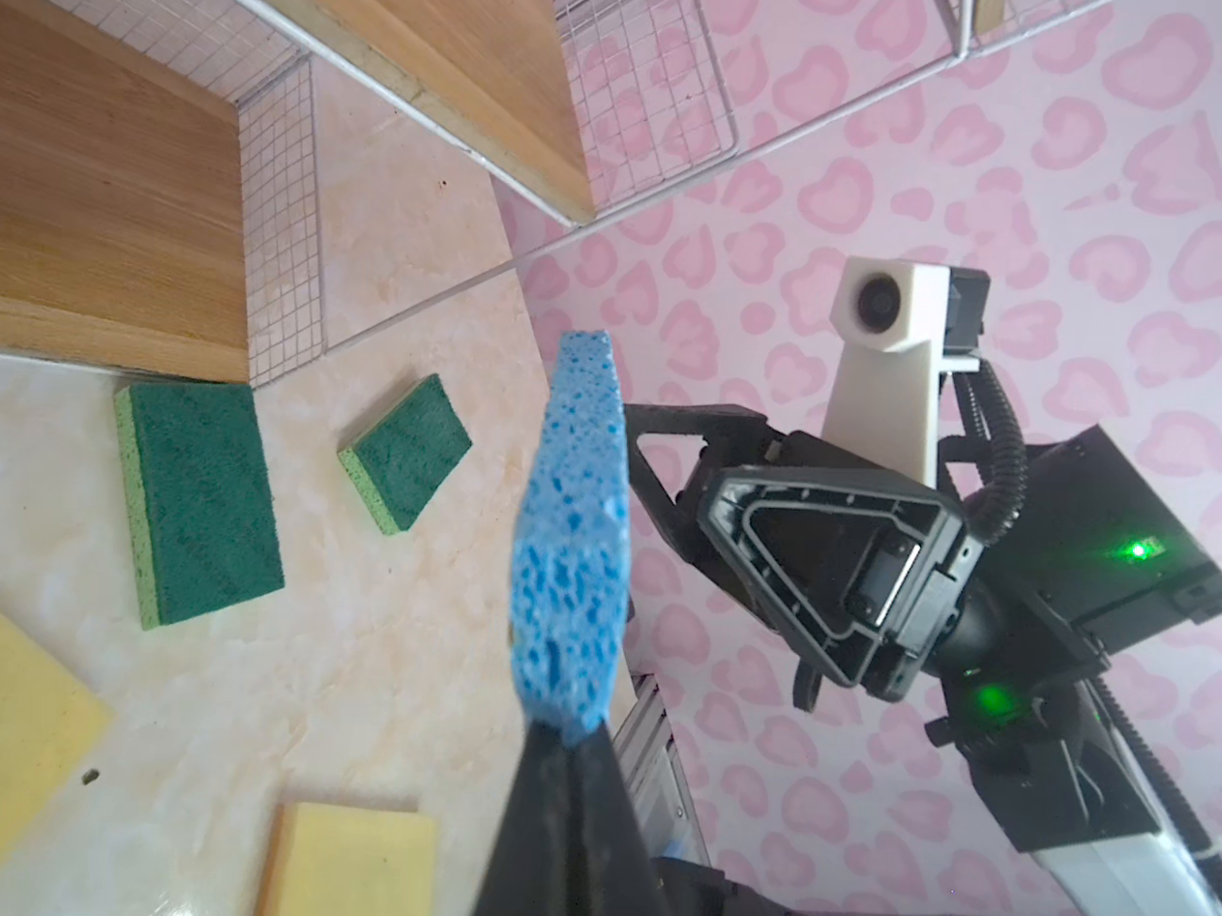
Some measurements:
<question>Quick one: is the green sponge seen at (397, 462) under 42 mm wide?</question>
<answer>no</answer>
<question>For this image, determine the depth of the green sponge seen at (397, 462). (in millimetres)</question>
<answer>480</answer>
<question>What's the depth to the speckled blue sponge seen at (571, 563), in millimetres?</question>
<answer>80</answer>
